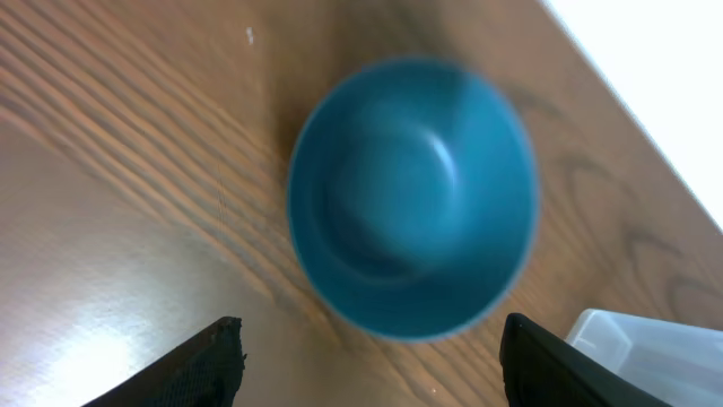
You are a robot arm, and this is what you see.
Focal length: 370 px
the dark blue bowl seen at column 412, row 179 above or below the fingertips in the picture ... above
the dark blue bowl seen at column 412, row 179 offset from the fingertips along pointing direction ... 19 cm
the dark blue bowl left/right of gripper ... right
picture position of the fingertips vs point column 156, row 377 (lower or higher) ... higher
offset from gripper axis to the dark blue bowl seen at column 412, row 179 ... 4 cm right / 4 cm down
